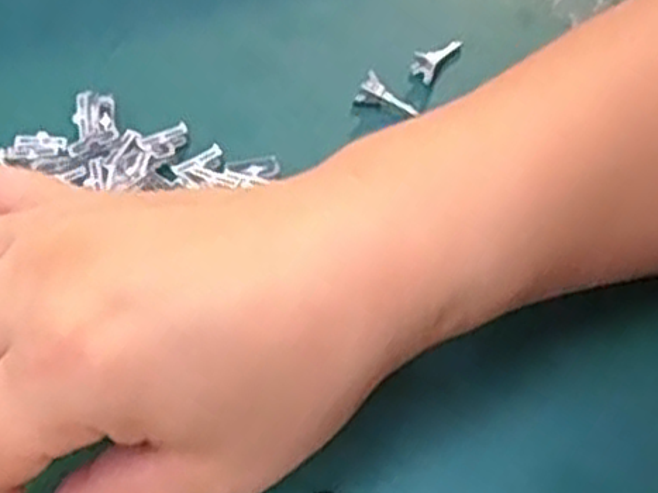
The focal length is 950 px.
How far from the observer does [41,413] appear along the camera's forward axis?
18.6cm

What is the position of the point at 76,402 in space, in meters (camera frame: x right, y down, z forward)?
(-0.049, 0.031, 0.184)

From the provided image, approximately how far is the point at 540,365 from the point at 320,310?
9.5cm

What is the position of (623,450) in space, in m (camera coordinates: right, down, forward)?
(0.081, 0.056, 0.254)

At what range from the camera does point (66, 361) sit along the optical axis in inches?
7.16

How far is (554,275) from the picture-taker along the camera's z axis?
0.226 meters

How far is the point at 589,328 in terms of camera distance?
271mm

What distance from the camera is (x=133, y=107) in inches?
12.25

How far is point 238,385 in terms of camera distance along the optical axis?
0.192 meters

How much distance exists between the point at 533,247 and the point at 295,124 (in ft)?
0.386

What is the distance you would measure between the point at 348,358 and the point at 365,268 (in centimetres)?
2.0

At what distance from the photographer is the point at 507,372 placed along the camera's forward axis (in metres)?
0.264

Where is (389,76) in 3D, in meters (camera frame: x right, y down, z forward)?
(0.020, -0.055, 0.320)

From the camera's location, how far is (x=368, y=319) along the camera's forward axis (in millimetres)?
201

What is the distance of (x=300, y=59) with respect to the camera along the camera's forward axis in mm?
329
